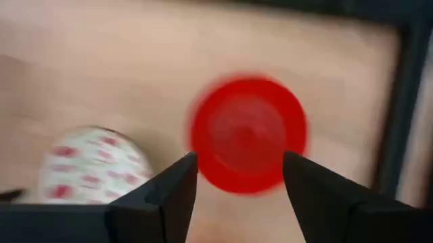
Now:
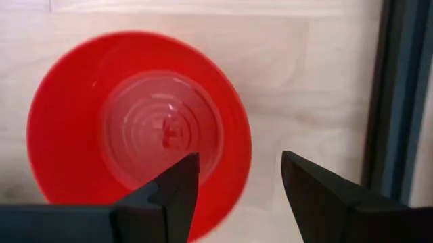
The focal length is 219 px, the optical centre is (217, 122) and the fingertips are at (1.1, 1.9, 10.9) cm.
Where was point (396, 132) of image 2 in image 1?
[394, 150]
